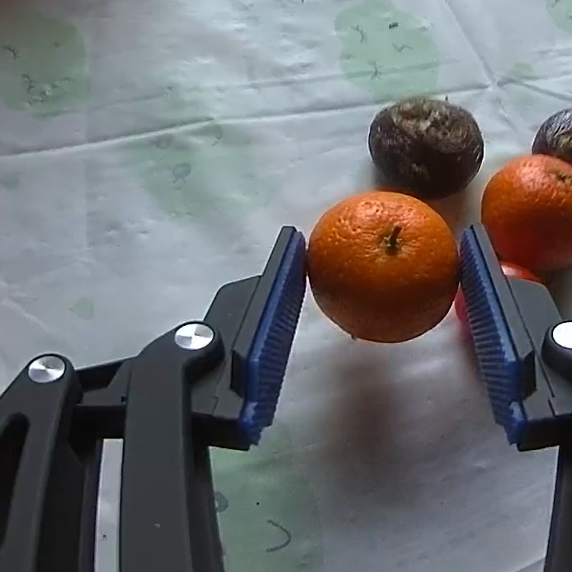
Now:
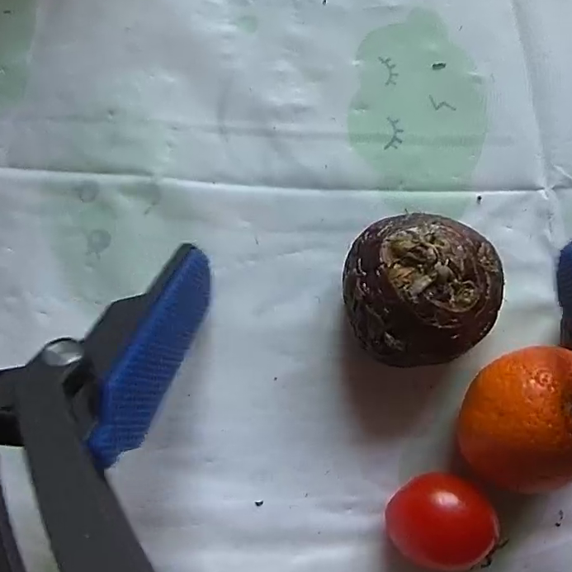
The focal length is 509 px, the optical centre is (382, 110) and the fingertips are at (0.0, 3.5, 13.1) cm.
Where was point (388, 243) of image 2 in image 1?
[395, 111]
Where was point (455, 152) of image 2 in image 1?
[421, 73]
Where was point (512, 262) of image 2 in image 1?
[484, 132]
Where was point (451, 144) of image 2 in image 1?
[417, 69]
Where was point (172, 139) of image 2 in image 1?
[220, 96]
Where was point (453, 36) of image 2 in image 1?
[398, 6]
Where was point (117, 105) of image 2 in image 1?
[172, 82]
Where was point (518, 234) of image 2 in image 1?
[481, 115]
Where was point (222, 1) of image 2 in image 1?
[229, 9]
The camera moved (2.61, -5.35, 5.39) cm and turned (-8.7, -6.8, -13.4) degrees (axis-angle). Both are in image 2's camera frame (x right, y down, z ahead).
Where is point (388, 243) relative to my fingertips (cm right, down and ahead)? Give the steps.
Match in image 1: (395, 111)
Lens distortion: small
Without the rotation = (395, 111) rotated by (8.7, 6.8, 13.4) degrees = (464, 44)
Disparity in y = 44 − 243 = -199 px
Pixels from centre = 44 − 110 = -66 px
Depth = (focal length × move down − pixels from centre × move ahead) / disparity = (509 × (-5.35) − (-66) × 5.39) / (-199) = (-2723.15 − (-355.74)) / (-199) = -2367.41 / (-199) = 11.9 cm
Right of the camera = (x − centre x) × depth / focal length = (388 − 382) × 11.9 / 509 = 0.1 cm
Down from the camera = (y − centre y) × depth / focal length = (243 − 110) × 11.9 / 509 = 3.1 cm
Offset = (right, down, depth) − fingertips = (0.1, 3.1, 11.9) − (0.0, 3.5, 13.1) = (0.1, -0.4, -1.2) cm
Is that point where the fingertips would close? yes
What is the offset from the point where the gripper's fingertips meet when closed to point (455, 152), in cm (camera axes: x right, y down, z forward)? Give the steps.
Match in image 1: (421, 73)
Lens distortion: small
Without the rotation = (421, 73) rotated by (8.7, 6.8, 13.4) degrees = (501, 11)
Disparity in y = 11 − 152 = -141 px
Pixels from centre = 11 − 110 = -99 px
Depth = (focal length × move down − pixels from centre × move ahead) / disparity = (509 × (-5.35) − (-99) × 5.39) / (-141) = (-2723.15 − (-533.61)) / (-141) = -2189.54 / (-141) = 15.5 cm
Right of the camera = (x − centre x) × depth / focal length = (455 − 382) × 15.5 / 509 = 2.2 cm
Down from the camera = (y − centre y) × depth / focal length = (152 − 110) × 15.5 / 509 = 1.3 cm
Offset = (right, down, depth) − fingertips = (2.2, 1.3, 15.5) − (0.0, 3.5, 13.1) = (2.2, -2.2, 2.4) cm
Is that point where the fingertips would close? no
